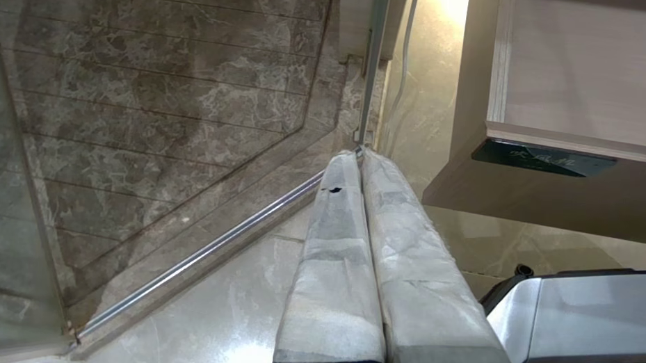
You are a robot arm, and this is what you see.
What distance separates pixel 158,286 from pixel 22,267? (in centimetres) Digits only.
17.0
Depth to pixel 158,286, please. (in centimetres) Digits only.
64.2
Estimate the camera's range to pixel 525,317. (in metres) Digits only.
0.456
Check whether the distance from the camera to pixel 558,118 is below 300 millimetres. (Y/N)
N
